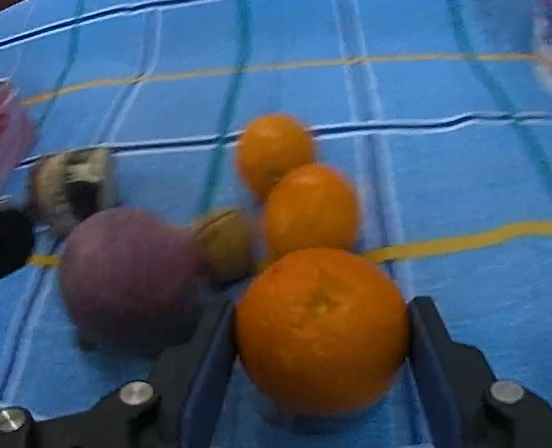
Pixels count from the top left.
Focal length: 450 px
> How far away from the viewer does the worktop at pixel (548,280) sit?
It's about 0.133 metres away.
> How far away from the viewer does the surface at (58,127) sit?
It's about 0.279 metres away.
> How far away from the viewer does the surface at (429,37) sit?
It's about 0.270 metres away.
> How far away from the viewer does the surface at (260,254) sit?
It's about 0.169 metres away.
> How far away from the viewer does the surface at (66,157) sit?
It's about 0.187 metres away.
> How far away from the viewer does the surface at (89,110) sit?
It's about 0.281 metres away.
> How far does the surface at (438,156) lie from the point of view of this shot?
That's 0.191 metres.
